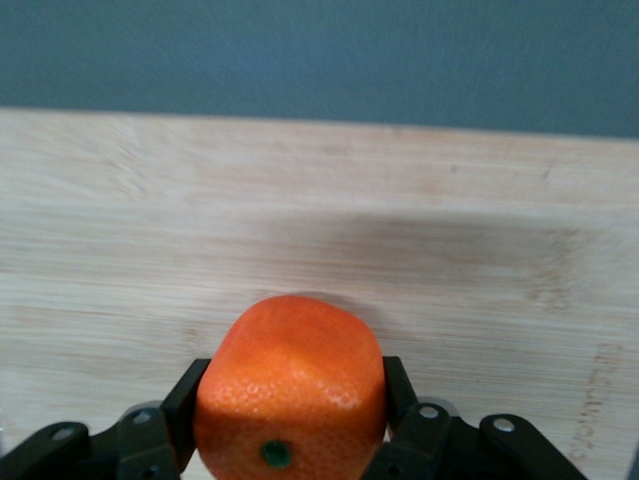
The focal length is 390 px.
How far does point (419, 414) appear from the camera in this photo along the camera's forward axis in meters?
0.111

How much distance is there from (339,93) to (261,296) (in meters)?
0.094

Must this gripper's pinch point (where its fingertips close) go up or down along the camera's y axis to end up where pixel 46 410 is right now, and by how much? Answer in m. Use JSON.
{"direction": "down", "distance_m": 0.027}

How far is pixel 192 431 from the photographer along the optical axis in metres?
0.129

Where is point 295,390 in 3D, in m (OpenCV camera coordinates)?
(-0.008, 0.045, 0.118)

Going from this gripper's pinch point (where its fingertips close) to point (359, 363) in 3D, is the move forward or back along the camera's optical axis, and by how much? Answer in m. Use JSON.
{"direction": "back", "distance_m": 0.034}

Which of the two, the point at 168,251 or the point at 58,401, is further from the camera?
the point at 58,401

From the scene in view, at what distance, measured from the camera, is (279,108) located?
16.4cm

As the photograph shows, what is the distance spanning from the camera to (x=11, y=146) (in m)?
0.165

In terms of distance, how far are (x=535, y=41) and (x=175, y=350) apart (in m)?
0.206

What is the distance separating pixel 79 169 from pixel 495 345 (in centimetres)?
19.8

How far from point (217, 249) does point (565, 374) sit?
0.167 m

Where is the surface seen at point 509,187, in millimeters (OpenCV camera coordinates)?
(74, -23, 153)

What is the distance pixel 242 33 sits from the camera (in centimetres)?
15.7

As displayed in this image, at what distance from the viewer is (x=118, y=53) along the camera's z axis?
0.533 ft

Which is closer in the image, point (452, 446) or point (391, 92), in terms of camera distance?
point (452, 446)

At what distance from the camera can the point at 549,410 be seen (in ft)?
0.590

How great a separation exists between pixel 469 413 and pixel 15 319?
0.745ft

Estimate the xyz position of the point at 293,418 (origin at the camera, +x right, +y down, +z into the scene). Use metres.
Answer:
(-0.009, 0.053, 0.117)

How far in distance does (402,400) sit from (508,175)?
95 mm

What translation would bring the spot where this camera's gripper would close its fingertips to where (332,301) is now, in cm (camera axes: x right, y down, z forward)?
(1.5, -3.7, 0.8)

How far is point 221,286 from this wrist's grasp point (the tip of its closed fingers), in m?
0.057

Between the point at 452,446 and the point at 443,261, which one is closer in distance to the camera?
the point at 452,446

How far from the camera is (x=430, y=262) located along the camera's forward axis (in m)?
0.164

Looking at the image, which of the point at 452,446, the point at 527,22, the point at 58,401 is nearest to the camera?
the point at 452,446

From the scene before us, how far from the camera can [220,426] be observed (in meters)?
0.119

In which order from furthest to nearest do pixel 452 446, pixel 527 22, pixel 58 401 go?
1. pixel 58 401
2. pixel 527 22
3. pixel 452 446
